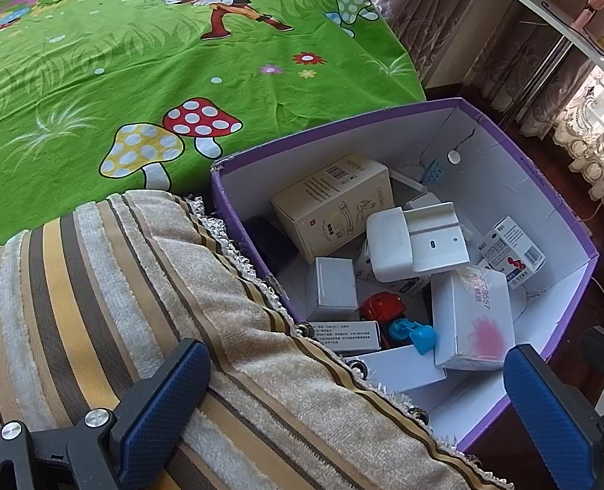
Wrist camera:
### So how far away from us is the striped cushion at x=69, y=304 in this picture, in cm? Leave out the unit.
10.6

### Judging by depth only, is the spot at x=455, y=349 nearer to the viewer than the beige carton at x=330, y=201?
Yep.

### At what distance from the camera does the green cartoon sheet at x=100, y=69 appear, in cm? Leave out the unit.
27.6

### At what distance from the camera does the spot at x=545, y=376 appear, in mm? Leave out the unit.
74

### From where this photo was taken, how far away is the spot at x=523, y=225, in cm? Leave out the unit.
35.7

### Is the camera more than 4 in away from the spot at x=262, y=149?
Yep.

